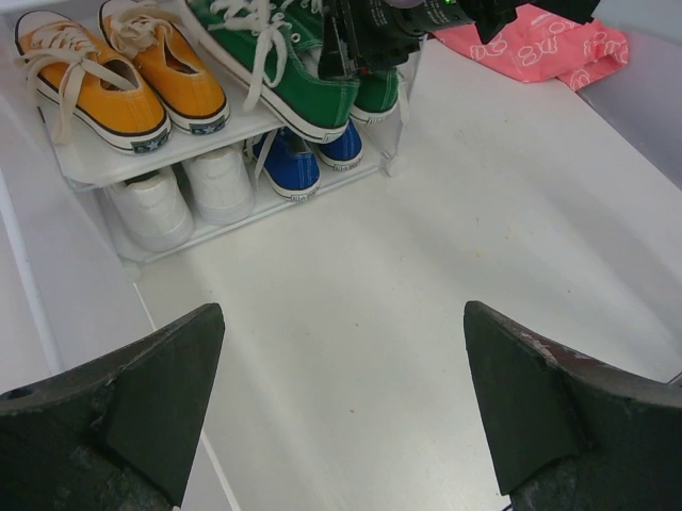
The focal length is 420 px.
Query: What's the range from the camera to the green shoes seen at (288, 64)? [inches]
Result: The green shoes seen at (288, 64) sits about 17.1 inches away.
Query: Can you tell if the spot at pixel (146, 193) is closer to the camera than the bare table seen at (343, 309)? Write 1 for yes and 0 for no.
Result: 1
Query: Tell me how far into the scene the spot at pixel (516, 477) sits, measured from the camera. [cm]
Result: Maybe 9.9 centimetres.
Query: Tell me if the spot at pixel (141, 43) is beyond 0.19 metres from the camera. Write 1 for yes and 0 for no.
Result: 1
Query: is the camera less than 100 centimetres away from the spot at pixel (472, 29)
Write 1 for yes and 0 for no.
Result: 1
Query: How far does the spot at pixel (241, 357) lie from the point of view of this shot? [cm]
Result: Looks like 48.8 centimetres.
